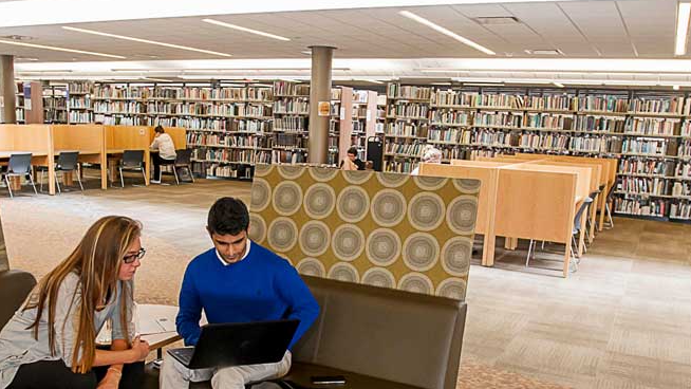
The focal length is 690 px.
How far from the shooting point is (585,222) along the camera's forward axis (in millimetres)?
8817

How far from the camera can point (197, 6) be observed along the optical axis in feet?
28.6

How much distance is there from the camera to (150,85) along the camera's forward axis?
18248mm

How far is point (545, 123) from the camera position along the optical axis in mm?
13364

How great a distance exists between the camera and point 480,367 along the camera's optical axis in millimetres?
4177

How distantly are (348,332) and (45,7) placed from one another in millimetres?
8738

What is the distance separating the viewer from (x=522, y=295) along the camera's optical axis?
6.12 m

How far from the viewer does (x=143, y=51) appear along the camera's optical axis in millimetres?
12994

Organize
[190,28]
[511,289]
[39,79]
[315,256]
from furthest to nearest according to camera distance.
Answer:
[39,79]
[190,28]
[511,289]
[315,256]

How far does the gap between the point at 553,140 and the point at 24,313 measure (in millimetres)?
12076

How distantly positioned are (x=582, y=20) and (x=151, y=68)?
11834 mm

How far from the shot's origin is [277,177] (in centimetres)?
332

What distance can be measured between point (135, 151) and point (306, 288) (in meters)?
11.5

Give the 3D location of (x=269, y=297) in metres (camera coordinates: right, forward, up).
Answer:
(-0.30, 2.69, -0.41)

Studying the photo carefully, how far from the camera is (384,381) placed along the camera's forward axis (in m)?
2.75

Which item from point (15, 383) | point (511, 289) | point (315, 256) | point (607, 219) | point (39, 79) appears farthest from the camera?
point (39, 79)

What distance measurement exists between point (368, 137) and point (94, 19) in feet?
30.6

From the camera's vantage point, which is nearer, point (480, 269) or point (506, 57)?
point (480, 269)

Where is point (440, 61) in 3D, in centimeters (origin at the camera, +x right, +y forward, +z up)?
(194, 1475, 271)

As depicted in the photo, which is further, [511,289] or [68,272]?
[511,289]

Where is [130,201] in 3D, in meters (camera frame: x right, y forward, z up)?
(-3.52, 11.18, -0.13)

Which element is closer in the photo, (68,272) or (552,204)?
(68,272)

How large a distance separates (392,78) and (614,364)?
1287 cm
